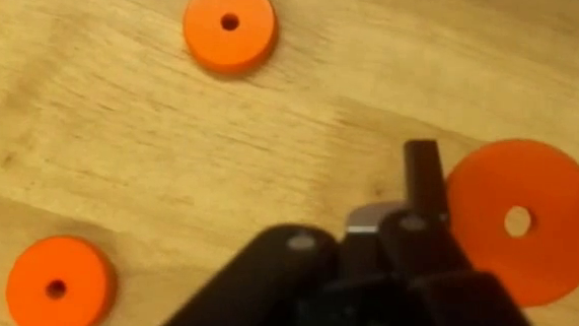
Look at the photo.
the spot at pixel x=477, y=94 depth ... 29.5 cm
nearer item, the spot at pixel x=162, y=198 vs the orange holed disc at x=560, y=222 ... The orange holed disc at x=560, y=222
distance camera to the spot at pixel x=244, y=6 ... 29.3 cm
the spot at pixel x=273, y=58 distance from viewpoint ... 30.0 cm
the spot at pixel x=516, y=12 distance from viewpoint ... 29.8 cm
the orange holed disc at x=560, y=222 → the spot at pixel x=419, y=268 length ... 5.6 cm
the spot at pixel x=441, y=264 depth from viewpoint ... 11.4 cm
